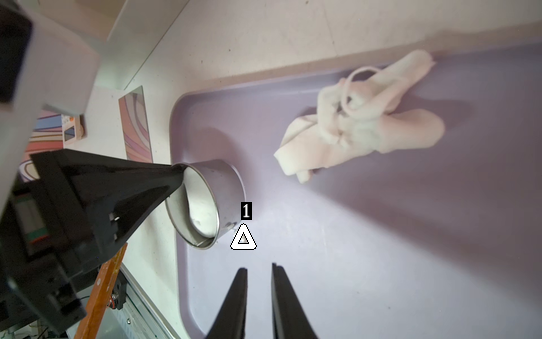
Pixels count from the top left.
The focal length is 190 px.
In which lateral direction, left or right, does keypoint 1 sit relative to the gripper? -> left
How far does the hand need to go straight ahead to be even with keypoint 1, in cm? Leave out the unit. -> 7.0
